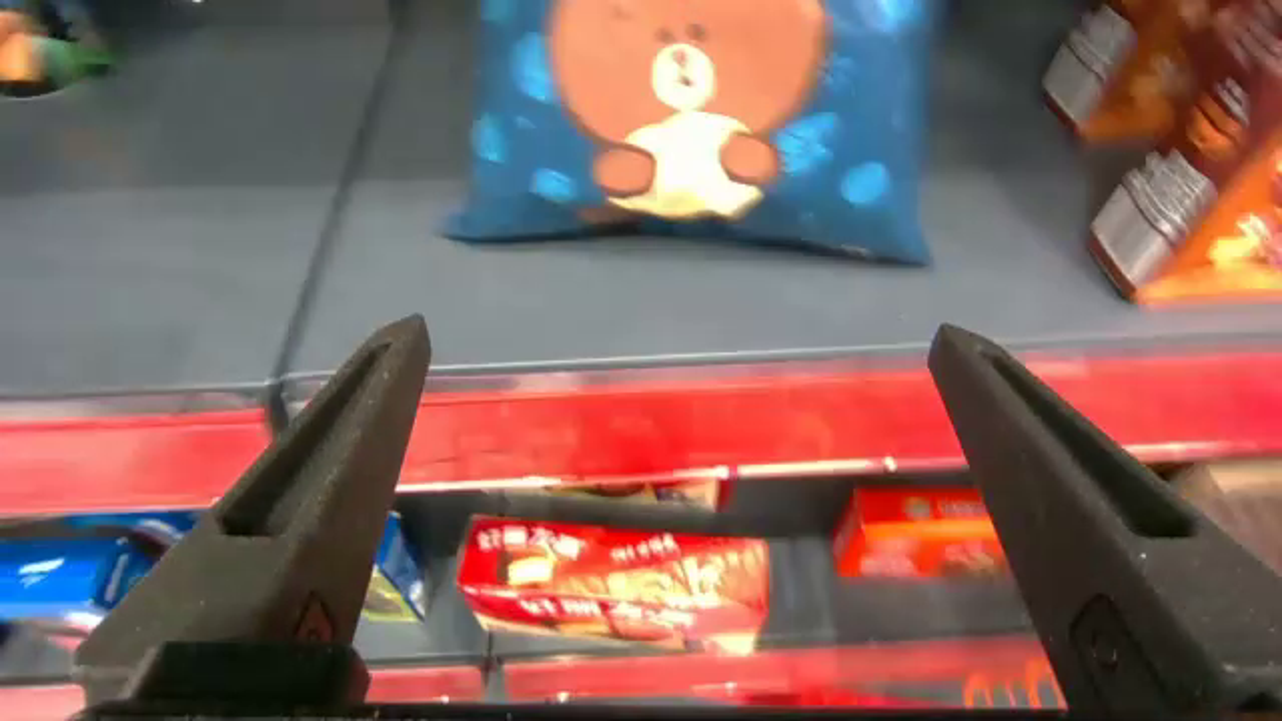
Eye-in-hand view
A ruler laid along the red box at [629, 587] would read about 10in.
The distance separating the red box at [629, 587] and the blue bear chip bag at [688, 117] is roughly 16in.
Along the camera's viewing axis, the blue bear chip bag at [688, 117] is 9in out.
